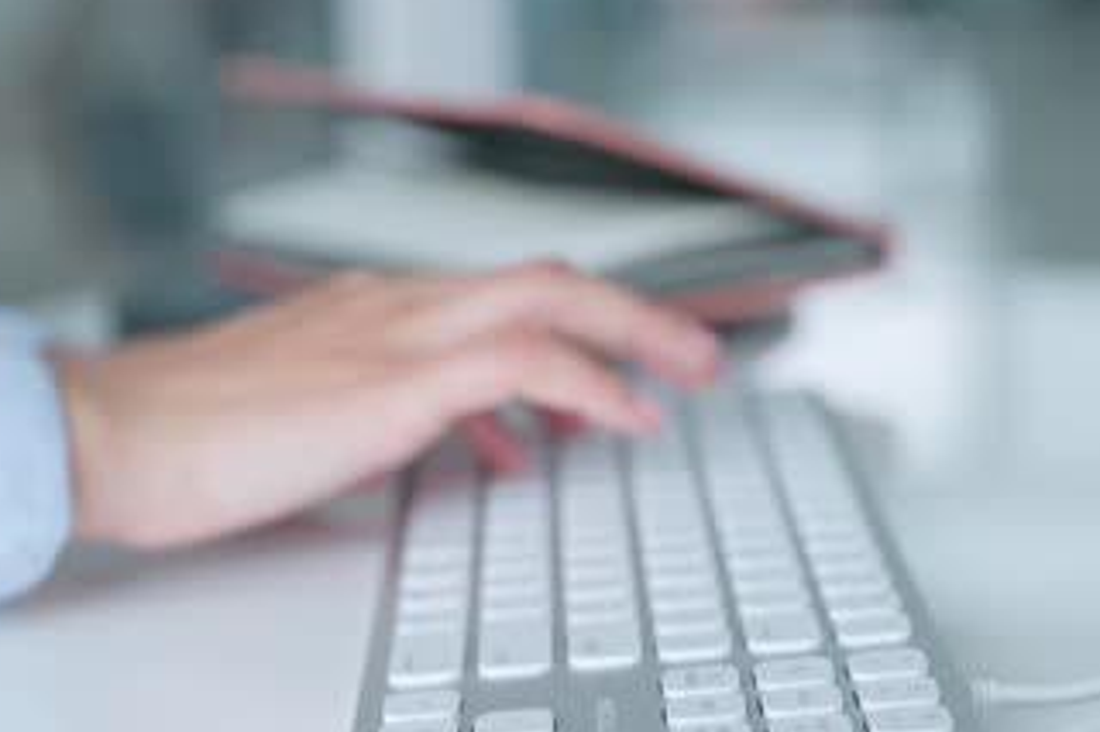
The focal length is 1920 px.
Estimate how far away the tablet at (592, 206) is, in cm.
90.2
